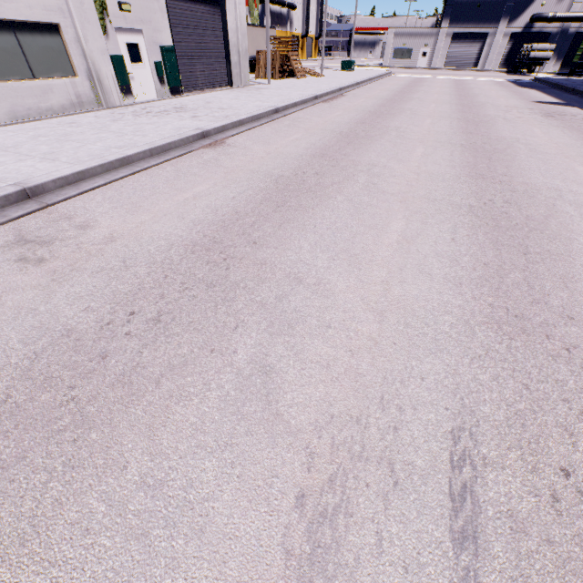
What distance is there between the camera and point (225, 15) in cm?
1673

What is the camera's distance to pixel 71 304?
3100 mm

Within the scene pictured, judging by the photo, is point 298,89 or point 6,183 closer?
point 6,183

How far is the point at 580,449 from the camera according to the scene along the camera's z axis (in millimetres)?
2049

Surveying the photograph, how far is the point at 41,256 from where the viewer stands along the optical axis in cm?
379

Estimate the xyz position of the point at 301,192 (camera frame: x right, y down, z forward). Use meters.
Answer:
(0.19, -1.91, 5.64)

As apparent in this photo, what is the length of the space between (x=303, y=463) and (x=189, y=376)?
1.14 m

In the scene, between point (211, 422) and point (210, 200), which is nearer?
point (211, 422)

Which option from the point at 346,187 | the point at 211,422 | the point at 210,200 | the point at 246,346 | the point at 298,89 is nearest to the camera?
the point at 211,422

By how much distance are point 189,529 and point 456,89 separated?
29.4 m

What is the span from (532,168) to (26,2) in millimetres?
15336

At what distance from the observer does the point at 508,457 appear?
1999 millimetres

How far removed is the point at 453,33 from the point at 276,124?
55.7 metres

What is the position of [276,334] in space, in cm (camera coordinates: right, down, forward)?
(-15, 42, 282)

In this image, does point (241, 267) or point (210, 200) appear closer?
point (241, 267)

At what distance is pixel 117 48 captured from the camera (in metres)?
11.8

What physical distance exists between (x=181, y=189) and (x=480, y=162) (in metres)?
7.27

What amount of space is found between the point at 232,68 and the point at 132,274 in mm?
20513

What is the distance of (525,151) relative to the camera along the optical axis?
831 centimetres

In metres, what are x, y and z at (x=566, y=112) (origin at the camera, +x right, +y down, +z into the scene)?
(13.37, -8.71, 14.19)

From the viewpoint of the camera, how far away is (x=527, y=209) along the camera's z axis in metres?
5.23

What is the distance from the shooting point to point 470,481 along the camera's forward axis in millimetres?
1884

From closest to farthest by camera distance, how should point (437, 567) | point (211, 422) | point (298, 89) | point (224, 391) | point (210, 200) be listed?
point (437, 567)
point (211, 422)
point (224, 391)
point (210, 200)
point (298, 89)
